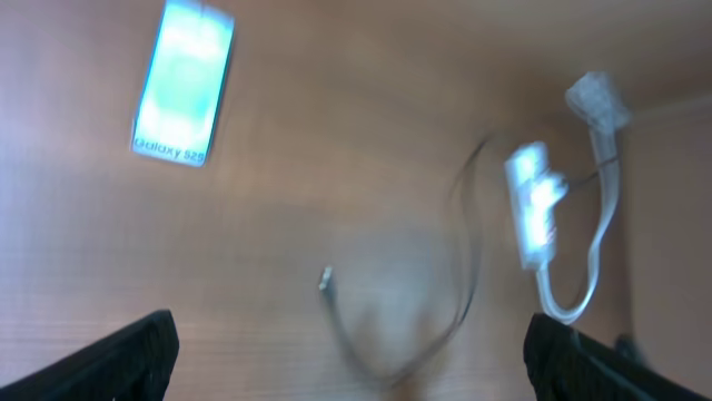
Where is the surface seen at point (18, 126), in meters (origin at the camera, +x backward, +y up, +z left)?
(-0.306, 0.064, 0.290)

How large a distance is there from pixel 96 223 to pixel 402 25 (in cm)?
50.1

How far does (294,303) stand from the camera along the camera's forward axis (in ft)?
1.340

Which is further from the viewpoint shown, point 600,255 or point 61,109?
point 600,255

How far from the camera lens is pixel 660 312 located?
79.1 cm

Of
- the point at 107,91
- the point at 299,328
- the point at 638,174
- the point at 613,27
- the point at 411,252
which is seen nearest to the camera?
the point at 107,91

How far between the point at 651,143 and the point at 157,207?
3.365ft

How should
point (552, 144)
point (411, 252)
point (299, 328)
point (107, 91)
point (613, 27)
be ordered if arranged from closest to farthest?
point (107, 91) → point (299, 328) → point (411, 252) → point (613, 27) → point (552, 144)

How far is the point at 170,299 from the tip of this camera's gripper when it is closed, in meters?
0.312

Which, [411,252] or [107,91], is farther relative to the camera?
[411,252]

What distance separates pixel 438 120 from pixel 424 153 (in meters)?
0.070

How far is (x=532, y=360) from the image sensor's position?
0.300 ft

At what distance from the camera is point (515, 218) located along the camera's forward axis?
0.649 meters

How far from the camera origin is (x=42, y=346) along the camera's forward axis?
0.291 meters

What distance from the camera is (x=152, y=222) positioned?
13.67 inches

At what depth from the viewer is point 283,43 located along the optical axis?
0.457m

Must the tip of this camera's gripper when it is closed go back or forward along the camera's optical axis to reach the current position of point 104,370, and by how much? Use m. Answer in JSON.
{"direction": "back", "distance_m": 0.028}

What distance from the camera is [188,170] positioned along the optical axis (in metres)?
0.372

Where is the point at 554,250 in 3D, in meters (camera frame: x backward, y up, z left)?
(-0.699, -0.094, -0.385)

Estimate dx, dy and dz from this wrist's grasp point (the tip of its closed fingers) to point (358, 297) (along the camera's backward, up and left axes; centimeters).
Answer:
(-35.8, -8.7, -0.3)

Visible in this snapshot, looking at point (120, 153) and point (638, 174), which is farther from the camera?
point (638, 174)

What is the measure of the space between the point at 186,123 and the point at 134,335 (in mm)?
346

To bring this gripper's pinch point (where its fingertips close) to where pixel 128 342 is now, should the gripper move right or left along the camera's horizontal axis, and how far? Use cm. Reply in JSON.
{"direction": "left", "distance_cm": 4.6}

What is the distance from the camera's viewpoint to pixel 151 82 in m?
0.364

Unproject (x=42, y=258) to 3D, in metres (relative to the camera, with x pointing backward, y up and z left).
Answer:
(-0.300, -0.048, 0.264)

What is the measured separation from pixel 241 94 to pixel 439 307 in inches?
15.38

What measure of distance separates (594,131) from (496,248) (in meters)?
0.490
